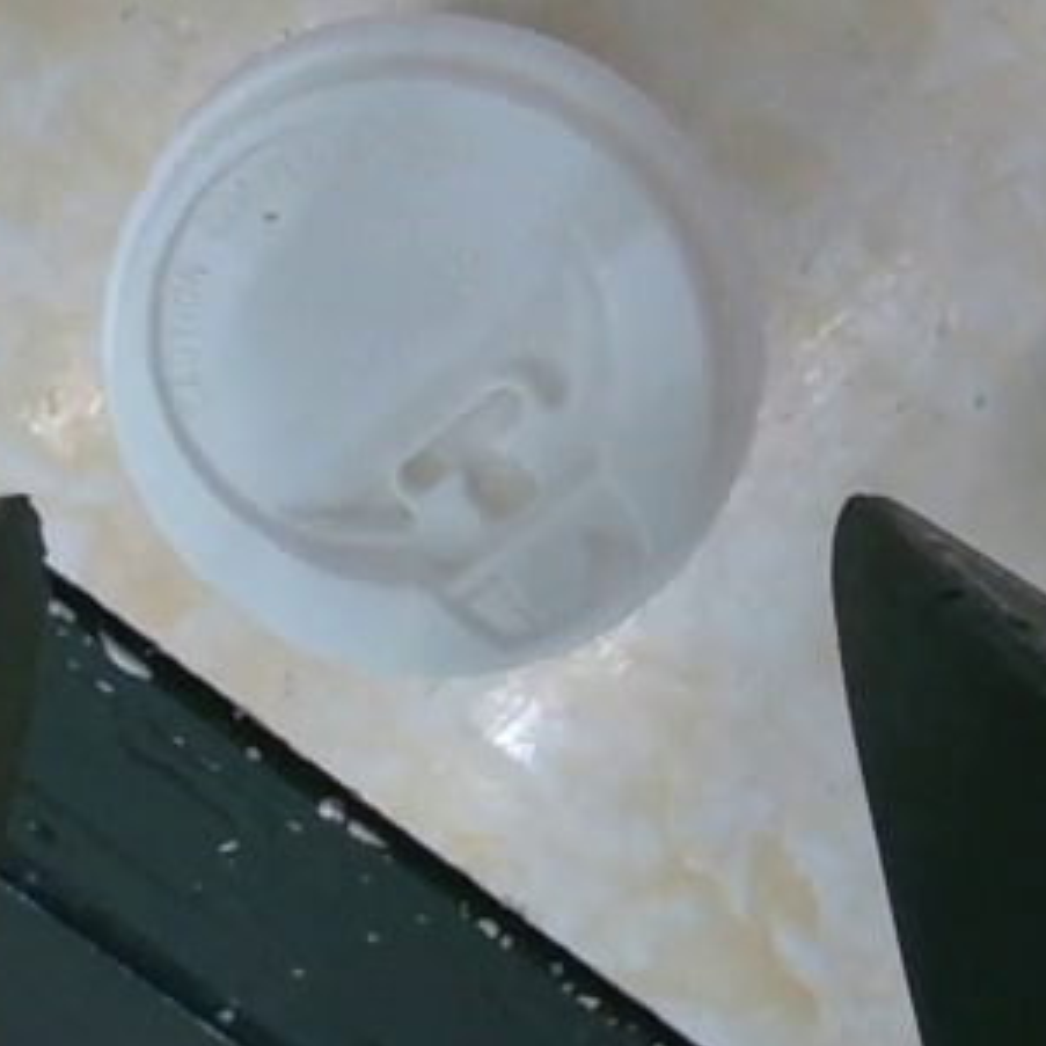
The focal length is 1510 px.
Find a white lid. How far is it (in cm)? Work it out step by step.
Pixel: (432, 335)
Opposite edges: (169, 151), (700, 538)
Size in pixels = sqrt((700 - 169)^2 + (538 - 151)^2) = 657 px
True size ≈ 8.4 cm
Distance from the camera = focal length * true size / size in pixels = 1510 * 8.4 / 657 = 19.3 cm
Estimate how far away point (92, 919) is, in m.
0.350
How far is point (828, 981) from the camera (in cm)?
34.8
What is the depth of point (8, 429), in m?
0.327
